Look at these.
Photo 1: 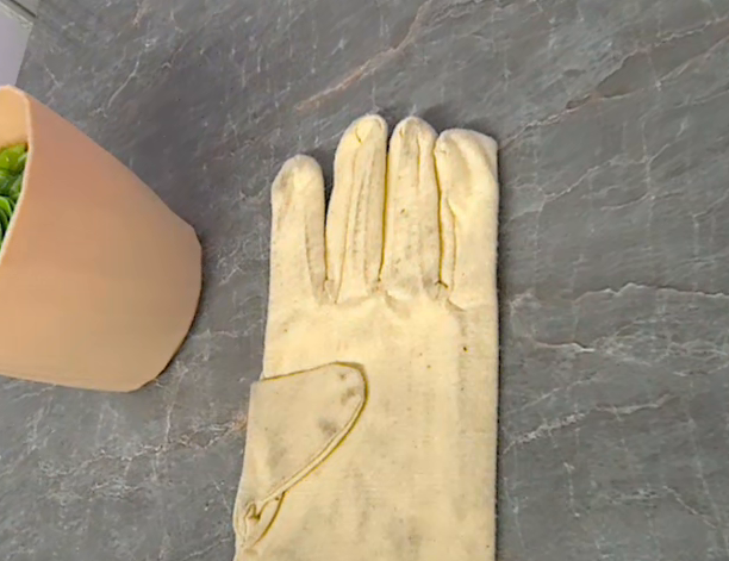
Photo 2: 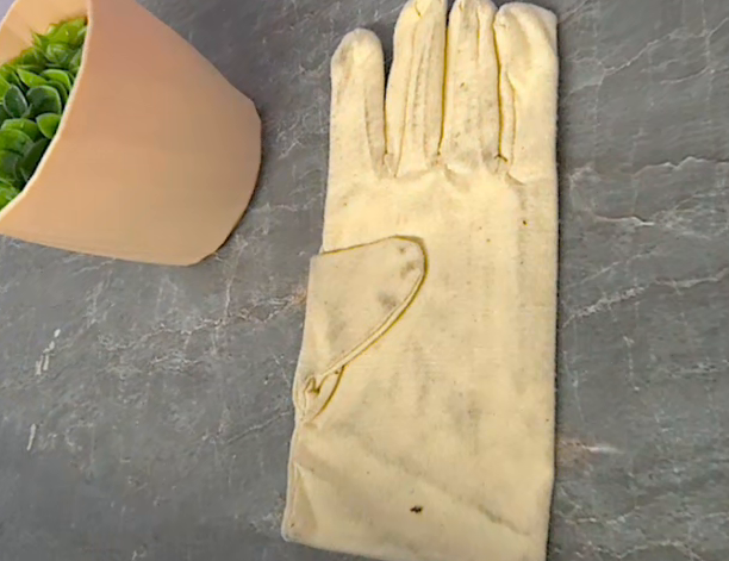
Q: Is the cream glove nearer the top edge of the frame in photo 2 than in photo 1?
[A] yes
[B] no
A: A
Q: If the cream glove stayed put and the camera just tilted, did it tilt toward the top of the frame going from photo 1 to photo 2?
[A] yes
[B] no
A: B
